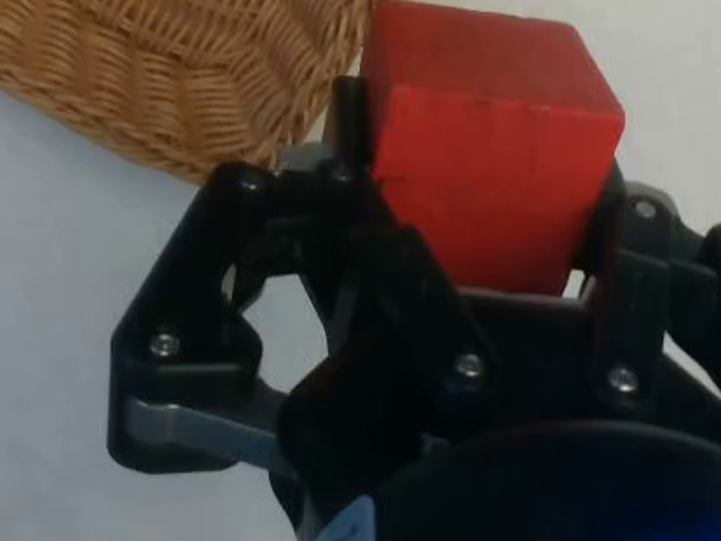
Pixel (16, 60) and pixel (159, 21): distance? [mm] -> About 69 mm
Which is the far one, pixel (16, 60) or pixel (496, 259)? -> Pixel (16, 60)
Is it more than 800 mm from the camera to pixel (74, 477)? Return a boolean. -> False
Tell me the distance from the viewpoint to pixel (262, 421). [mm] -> About 154 mm
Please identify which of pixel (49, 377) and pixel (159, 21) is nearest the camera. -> Pixel (159, 21)
